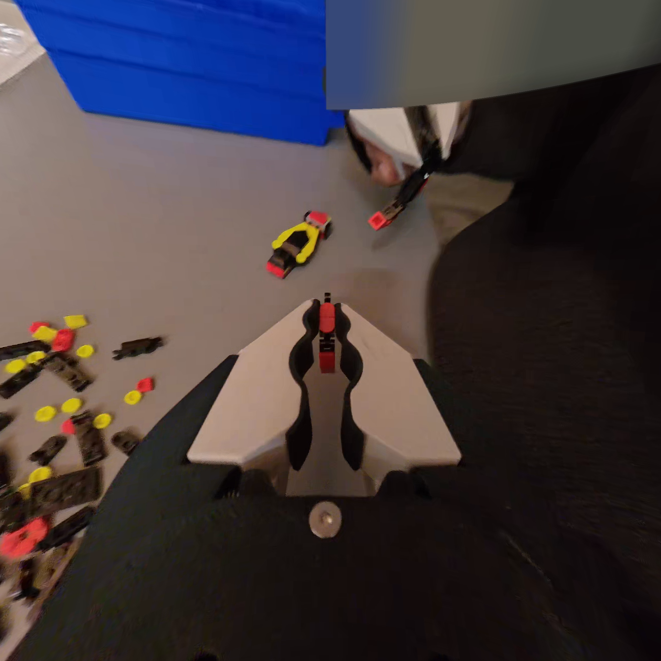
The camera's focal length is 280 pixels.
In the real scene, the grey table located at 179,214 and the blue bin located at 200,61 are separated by 155 mm, point to point.
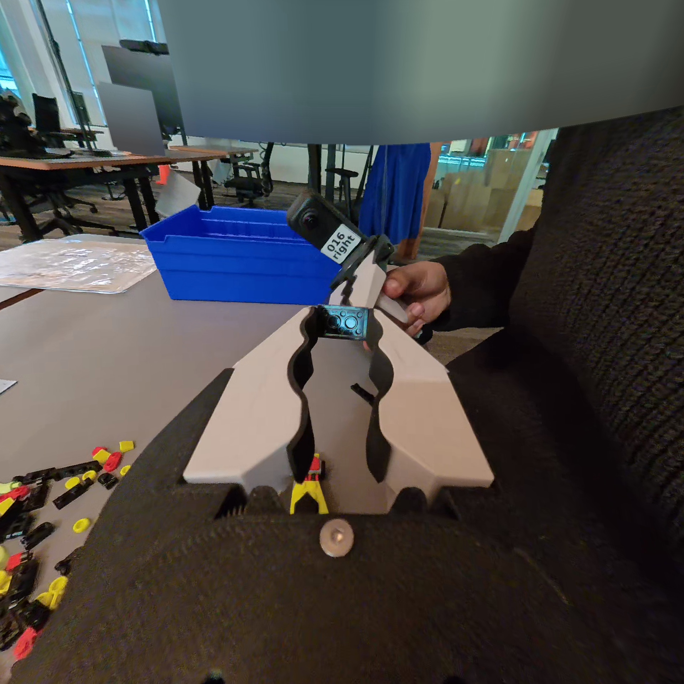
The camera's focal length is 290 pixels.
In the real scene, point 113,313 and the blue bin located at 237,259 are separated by 188 mm, point to point.
